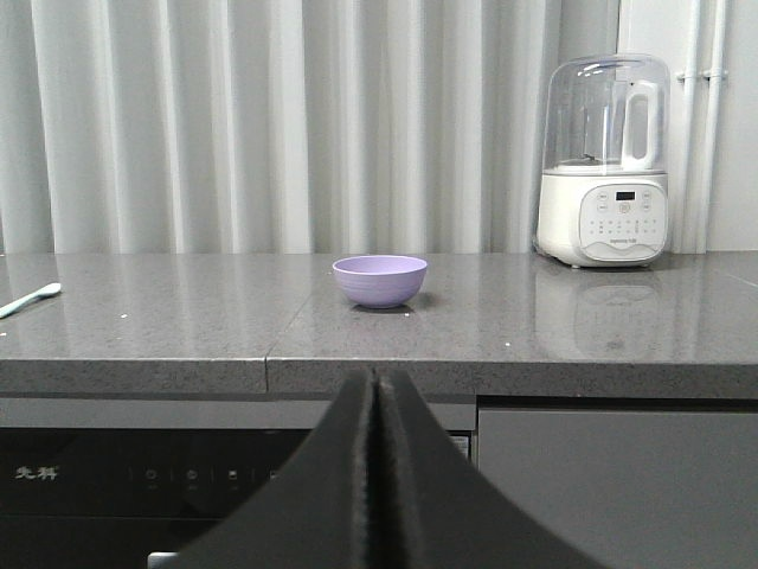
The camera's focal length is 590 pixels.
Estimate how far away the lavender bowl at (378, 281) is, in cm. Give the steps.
Actual span: about 11.5 cm
Opposite edges: (336, 281), (422, 281)
Span in the image = 422 - 336 = 86 px
Depth = focal length * actual span / span in the image = 590 * 11.5 / 86 = 78.9 cm
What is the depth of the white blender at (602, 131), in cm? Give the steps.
Actual span: about 35.7 cm
Opposite edges: (601, 266), (603, 56)
Span in the image = sqrt((603 - 601)^2 + (266 - 56)^2) = 210 px
Depth = focal length * actual span / span in the image = 590 * 35.7 / 210 = 100.3 cm
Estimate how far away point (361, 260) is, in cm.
87.5
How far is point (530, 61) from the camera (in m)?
1.160
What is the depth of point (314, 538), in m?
0.063
